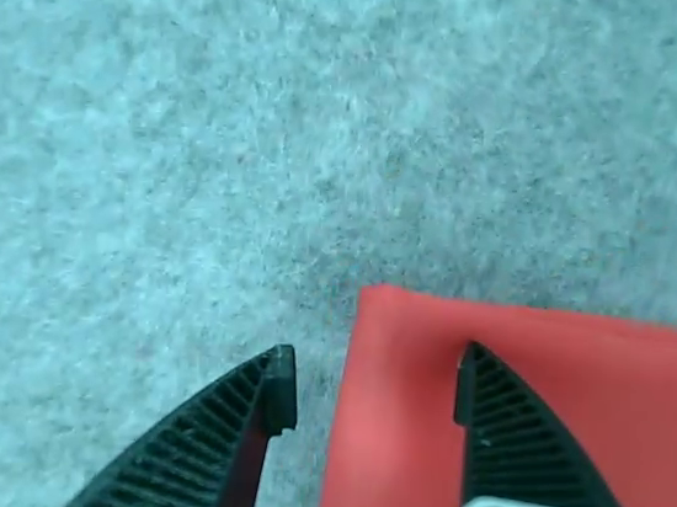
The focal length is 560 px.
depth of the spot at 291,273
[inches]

Maybe 5.3 in.

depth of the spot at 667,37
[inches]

Maybe 5.1 in.

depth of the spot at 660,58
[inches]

Maybe 5.1 in.

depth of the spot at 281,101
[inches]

Maybe 5.0 in.

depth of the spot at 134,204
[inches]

Maybe 5.1 in.

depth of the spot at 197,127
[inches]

Maybe 5.0 in.

